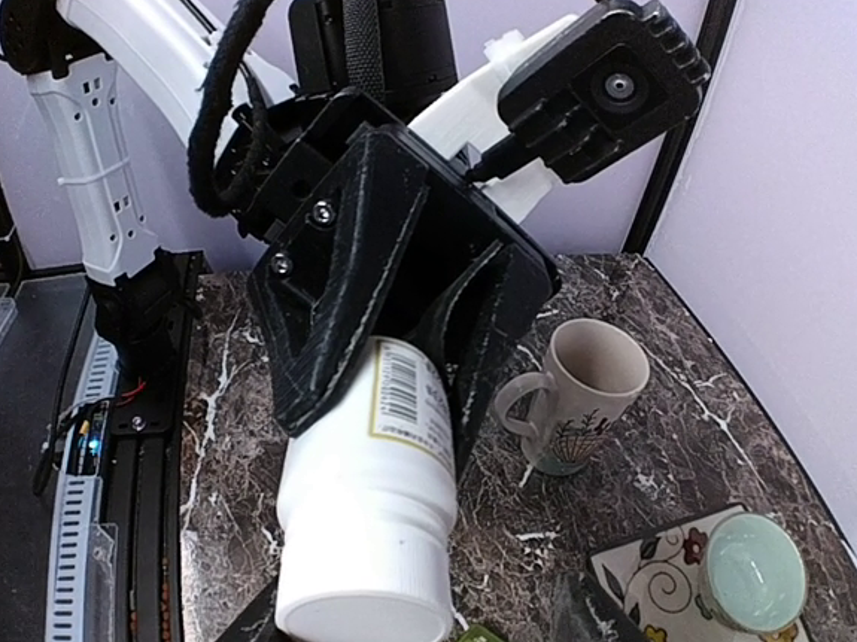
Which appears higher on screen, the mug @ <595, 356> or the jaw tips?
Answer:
the mug @ <595, 356>
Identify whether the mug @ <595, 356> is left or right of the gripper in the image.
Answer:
right
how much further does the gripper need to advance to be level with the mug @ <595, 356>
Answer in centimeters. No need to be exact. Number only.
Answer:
34
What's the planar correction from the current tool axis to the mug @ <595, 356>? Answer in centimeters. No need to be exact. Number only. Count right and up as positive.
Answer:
[15, -12]
